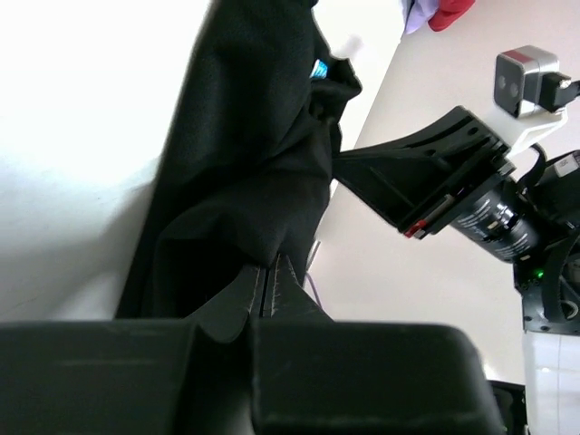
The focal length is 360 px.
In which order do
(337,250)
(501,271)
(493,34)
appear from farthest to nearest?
(337,250)
(501,271)
(493,34)

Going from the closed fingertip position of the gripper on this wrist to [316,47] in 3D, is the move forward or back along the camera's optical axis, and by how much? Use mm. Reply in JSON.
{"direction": "forward", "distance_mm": 68}

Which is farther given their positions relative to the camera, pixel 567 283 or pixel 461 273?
pixel 461 273

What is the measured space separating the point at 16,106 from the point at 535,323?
0.41 meters

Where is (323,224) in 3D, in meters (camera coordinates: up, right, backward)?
(-0.007, 0.088, -0.787)

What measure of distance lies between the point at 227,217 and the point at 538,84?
0.24 meters

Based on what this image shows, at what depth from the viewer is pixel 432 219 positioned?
0.28 metres

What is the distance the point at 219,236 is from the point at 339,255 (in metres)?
0.69

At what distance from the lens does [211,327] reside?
74 mm

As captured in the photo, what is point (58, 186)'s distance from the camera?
0.10 metres

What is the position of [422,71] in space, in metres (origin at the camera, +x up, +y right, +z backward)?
(0.262, 0.245, -0.618)

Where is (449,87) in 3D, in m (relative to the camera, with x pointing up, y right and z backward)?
(0.232, 0.290, -0.613)

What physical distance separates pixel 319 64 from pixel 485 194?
15.3 centimetres

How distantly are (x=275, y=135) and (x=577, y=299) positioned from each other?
313 millimetres

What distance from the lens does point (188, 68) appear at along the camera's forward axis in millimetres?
125

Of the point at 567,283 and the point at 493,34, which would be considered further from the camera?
the point at 493,34

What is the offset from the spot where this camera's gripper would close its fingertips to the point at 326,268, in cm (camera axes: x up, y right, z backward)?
(-9.5, 10.8, -68.8)

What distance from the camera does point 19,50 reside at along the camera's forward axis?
72mm

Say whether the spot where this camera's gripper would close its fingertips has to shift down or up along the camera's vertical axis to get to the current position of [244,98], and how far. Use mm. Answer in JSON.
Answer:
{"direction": "up", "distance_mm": 67}

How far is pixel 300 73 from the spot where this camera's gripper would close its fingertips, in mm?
80

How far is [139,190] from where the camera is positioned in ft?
0.44

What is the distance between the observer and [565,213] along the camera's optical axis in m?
0.28

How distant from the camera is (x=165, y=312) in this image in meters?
0.14

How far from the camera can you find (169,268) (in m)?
0.15

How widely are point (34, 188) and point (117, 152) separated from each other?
28 millimetres

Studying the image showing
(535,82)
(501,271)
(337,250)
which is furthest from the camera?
(337,250)

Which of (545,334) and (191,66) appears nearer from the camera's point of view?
(191,66)
